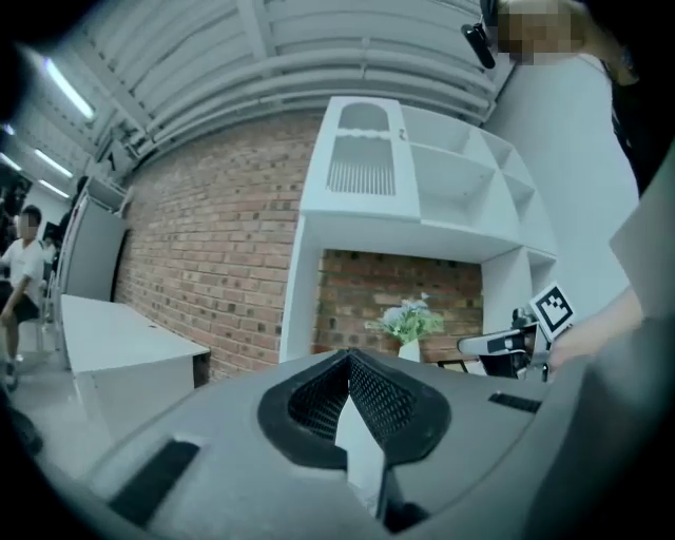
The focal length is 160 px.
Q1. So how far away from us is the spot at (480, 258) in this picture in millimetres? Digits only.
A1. 517

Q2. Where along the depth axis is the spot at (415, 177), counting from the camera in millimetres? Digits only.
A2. 374

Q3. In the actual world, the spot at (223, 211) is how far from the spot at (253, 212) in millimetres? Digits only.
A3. 221

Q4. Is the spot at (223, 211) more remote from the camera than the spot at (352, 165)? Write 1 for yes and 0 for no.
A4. 1

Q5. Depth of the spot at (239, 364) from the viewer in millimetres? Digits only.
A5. 579

